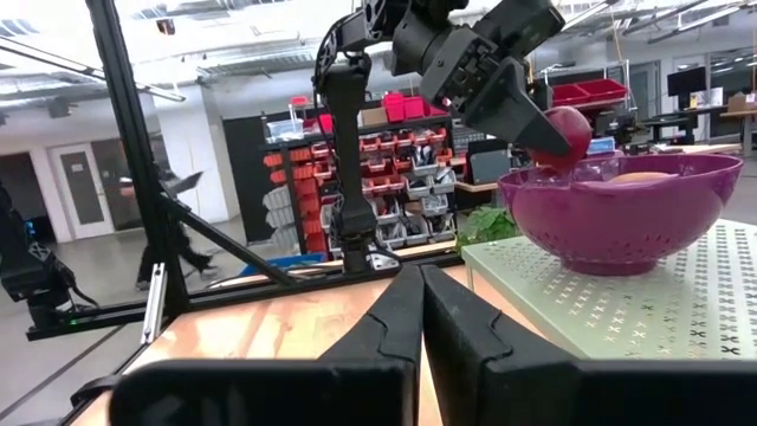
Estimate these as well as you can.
Tell me the along-axis distance from the gripper's tips to the purple bowl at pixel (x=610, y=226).
[a] 164 millimeters [b] 116 millimeters
[b]
What's the horizontal offset of the purple bowl from the tool tip in this view?
[a] 127 millimeters to the left [b] 127 millimeters to the right
[b]
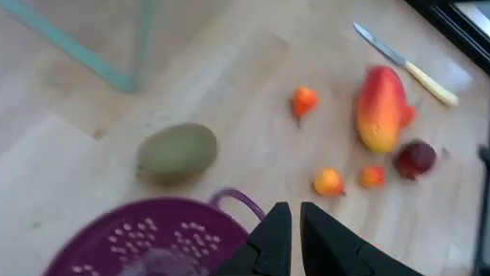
Tell me the along-axis distance from the gripper's tips to the olive-brown oval fruit at pixel (x=178, y=152).
[a] 149 millimeters [b] 265 millimeters
[a]
What's the horizontal offset of the purple perforated colander from the tool tip in this view?
[a] 79 millimeters to the left [b] 79 millimeters to the right
[a]
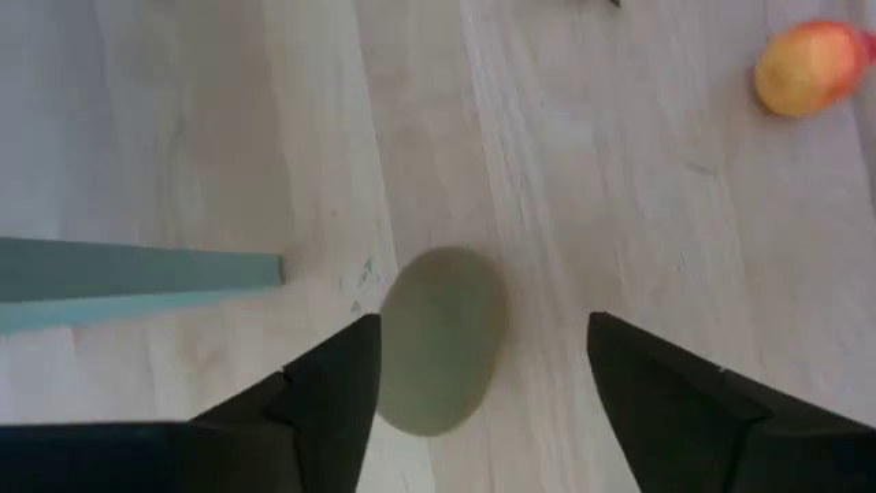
Tell me the along-axis distance from the gripper's tips to the tiny orange-red fruit.
[a] 87 millimeters [b] 62 millimeters
[b]
What's the horizontal offset of the tiny orange-red fruit from the tool tip in this view?
[a] 112 millimeters to the right [b] 112 millimeters to the left
[a]
